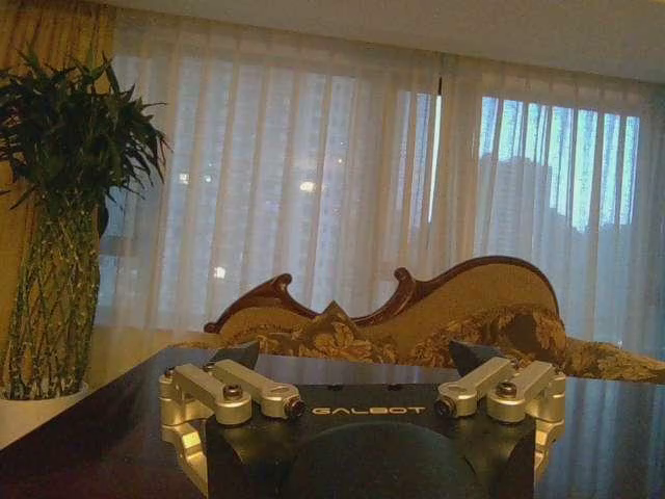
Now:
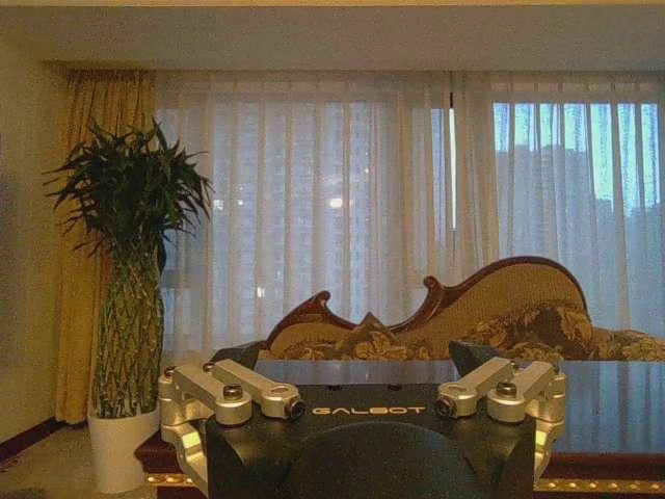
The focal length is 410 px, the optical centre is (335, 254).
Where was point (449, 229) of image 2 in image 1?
[424, 221]
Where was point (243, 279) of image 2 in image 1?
[198, 253]
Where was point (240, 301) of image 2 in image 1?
[192, 279]
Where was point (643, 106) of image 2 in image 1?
[628, 118]
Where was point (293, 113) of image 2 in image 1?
[270, 78]
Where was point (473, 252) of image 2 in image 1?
[447, 247]
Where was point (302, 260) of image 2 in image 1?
[265, 239]
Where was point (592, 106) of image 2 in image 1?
[580, 111]
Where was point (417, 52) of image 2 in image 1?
[411, 25]
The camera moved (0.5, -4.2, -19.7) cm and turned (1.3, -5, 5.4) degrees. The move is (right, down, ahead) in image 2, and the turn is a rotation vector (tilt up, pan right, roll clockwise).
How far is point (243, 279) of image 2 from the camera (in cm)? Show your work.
Match in image 1: (198, 253)
Lens distortion: small
Without the rotation = (198, 253) rotated by (-1.3, 5, -5.4) degrees = (238, 273)
Parallax in y = 273 − 279 = -6 px, too small to triangulate
Depth ≈ 268.6 cm
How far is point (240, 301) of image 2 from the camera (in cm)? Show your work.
Match in image 1: (192, 279)
Lens distortion: small
Without the rotation = (192, 279) rotated by (-1.3, 5, -5.4) degrees = (234, 299)
Parallax in x = 234 − 240 = -6 px, too small to triangulate
Depth ≈ 268.0 cm
